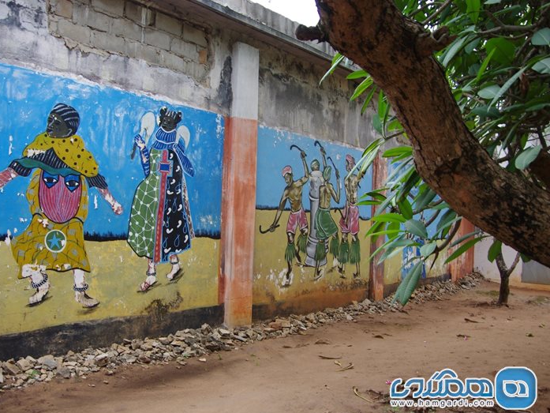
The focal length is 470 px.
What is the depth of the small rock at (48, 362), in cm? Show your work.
Endpoints: (37, 362), (58, 362)
Actual size ≈ 16.9 cm
Apparent size = 58 − 37 = 21 px
Distance from the camera = focal length × actual size ÷ apparent size = 470 × 16.9 ÷ 21 = 378.2 cm
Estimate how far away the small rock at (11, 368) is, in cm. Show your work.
Endpoints: (3, 361), (17, 374)
Actual size ≈ 14.1 cm
Apparent size = √((17 − 3)² + (374 − 361)²) = 19 px
Distance from the camera = focal length × actual size ÷ apparent size = 470 × 14.1 ÷ 19 = 348.8 cm
